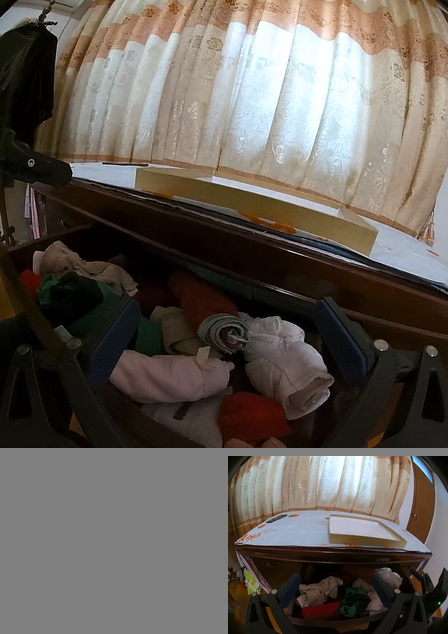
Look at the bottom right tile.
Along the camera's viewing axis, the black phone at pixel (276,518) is 43 cm out.
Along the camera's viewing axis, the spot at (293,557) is 21 cm out.
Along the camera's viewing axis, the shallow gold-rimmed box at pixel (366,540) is 23 cm out.
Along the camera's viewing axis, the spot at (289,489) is 50 cm out.
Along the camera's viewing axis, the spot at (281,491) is 49 cm out.
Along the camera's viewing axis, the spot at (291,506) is 61 cm out.
